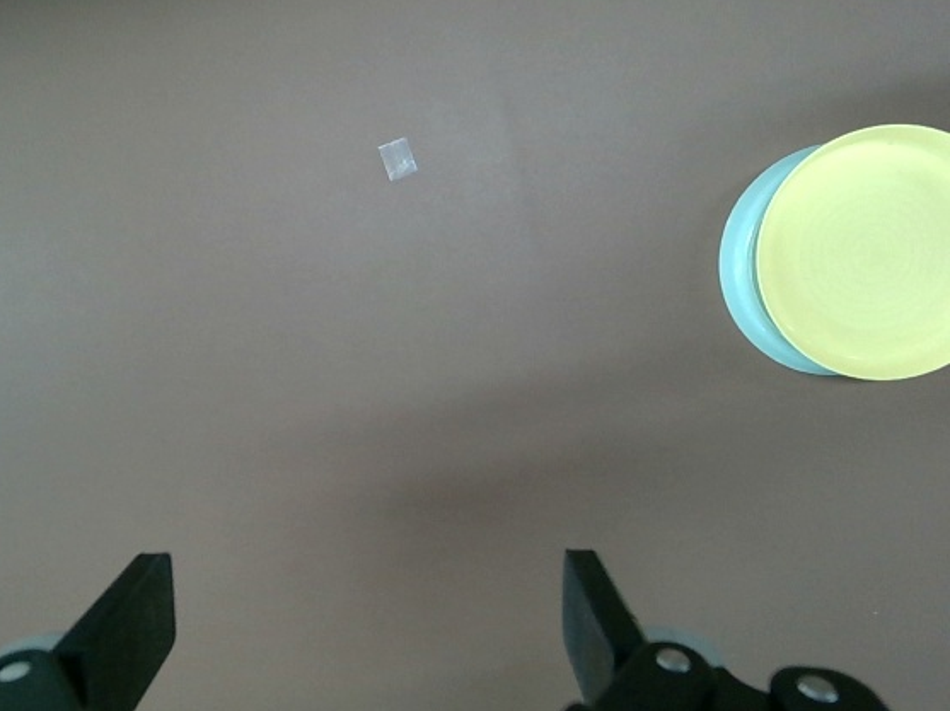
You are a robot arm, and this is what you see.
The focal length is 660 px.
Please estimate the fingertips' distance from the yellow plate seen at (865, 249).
That's about 44.4 cm.
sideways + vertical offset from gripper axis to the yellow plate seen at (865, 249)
Shift 32.2 cm right and 8.2 cm up.
